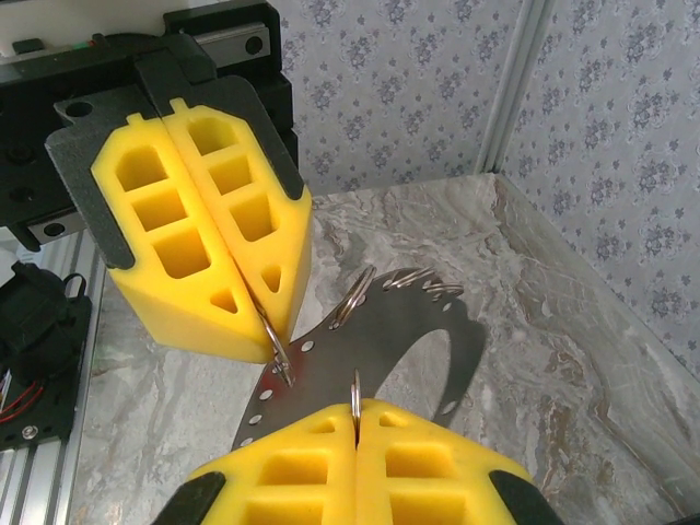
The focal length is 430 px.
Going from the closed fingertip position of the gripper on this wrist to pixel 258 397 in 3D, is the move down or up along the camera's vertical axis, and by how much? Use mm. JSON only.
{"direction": "down", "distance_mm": 120}

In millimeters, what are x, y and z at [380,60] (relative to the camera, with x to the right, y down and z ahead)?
(47, -330, 694)

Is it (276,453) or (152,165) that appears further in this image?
(152,165)

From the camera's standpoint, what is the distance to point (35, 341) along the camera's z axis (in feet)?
1.42

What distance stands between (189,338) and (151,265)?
0.072 ft

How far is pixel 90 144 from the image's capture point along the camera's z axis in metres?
0.10

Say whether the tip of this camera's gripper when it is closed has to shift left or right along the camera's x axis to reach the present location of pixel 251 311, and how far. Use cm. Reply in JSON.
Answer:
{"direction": "left", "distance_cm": 2.4}

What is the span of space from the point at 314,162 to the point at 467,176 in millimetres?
304

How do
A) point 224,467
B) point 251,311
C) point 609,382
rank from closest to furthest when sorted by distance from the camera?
point 224,467
point 251,311
point 609,382

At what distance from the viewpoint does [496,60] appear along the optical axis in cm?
75.3

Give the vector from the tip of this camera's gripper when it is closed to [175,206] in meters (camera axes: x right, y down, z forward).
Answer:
(-0.044, -0.049, 0.011)

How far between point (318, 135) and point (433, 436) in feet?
2.39

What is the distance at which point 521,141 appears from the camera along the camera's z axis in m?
0.82

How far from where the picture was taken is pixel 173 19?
127 millimetres

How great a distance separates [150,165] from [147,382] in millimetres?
469

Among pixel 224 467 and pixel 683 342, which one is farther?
pixel 683 342

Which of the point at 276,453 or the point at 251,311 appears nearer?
the point at 276,453

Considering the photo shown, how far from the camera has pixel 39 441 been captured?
442mm

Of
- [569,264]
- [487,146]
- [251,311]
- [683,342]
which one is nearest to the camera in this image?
[251,311]

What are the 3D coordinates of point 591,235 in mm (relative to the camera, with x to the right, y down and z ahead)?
(389, -44, 688)

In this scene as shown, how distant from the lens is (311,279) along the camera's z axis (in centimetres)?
62.9

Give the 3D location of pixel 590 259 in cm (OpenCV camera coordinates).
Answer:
(39.3, -0.5, 69.9)

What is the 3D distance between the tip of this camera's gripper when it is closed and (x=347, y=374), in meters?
0.44

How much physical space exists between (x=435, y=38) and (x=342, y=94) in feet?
0.58

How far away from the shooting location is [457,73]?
2.459ft

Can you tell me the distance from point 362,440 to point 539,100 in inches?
32.19

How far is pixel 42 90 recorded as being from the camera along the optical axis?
10.6cm
